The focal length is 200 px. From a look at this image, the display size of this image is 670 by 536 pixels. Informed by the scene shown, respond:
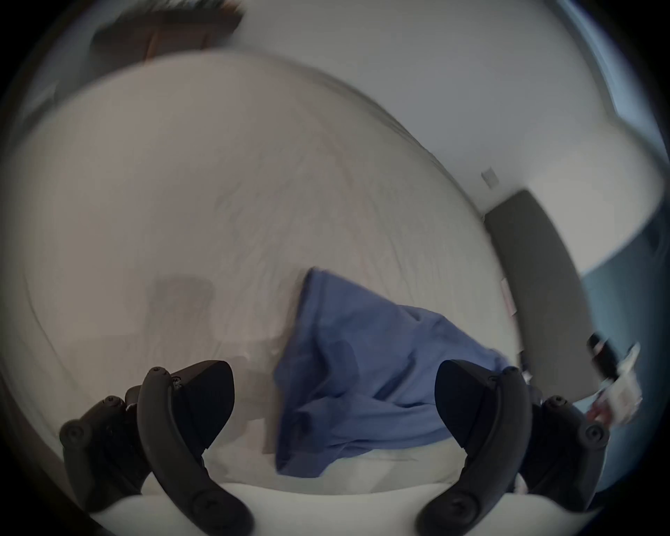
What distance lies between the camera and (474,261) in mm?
527

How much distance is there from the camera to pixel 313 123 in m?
0.294

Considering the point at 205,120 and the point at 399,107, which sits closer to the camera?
the point at 205,120

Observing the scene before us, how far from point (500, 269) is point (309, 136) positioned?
130.9cm

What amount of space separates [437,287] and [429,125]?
120.9 cm

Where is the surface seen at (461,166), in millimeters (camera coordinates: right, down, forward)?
(898, -726, 1100)

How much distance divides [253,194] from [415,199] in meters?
0.352

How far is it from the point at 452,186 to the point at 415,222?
30.50 inches

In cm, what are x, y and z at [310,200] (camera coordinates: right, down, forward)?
(-2.6, -7.3, 20.3)

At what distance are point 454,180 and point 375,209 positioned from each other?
1.176 meters

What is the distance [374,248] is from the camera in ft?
0.764

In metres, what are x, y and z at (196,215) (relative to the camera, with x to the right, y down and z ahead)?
(-0.106, -0.041, 0.125)

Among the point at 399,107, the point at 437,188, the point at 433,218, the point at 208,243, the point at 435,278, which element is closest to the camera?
the point at 208,243

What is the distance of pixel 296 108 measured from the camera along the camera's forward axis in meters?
0.292

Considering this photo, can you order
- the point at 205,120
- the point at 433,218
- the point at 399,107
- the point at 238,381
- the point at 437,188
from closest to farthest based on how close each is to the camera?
1. the point at 238,381
2. the point at 205,120
3. the point at 433,218
4. the point at 437,188
5. the point at 399,107

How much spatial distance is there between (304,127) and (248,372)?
33.9 cm

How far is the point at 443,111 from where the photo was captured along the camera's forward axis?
835 mm

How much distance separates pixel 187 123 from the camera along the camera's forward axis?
14.7 centimetres

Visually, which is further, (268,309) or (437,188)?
(437,188)

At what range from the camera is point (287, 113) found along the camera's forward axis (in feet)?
0.866

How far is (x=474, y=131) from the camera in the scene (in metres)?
0.869

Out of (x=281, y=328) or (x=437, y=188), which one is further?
(x=437, y=188)

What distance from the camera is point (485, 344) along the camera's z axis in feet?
1.235
